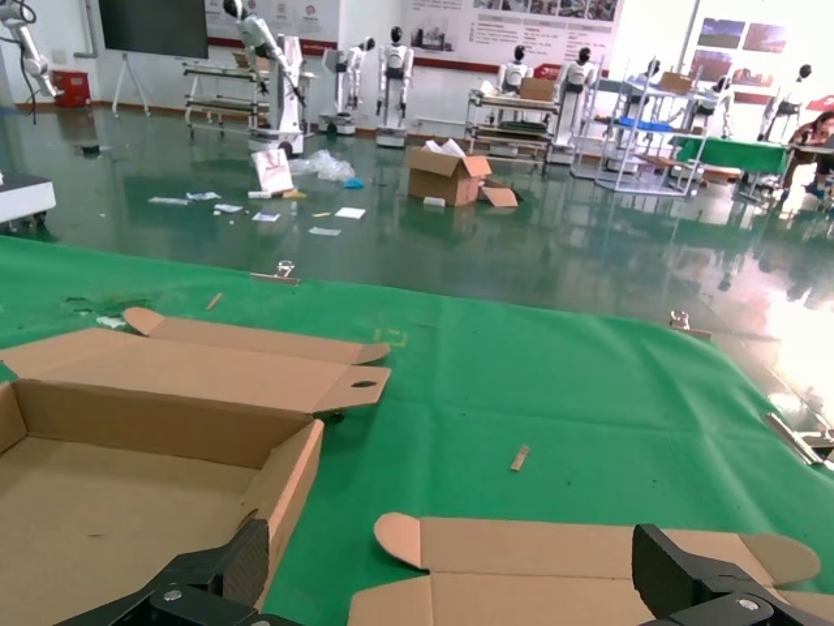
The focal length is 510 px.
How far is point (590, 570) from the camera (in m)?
0.34
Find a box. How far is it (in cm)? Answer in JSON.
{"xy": [447, 176], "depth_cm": 402.1}
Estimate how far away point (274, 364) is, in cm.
51.9
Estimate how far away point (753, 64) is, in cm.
485.4
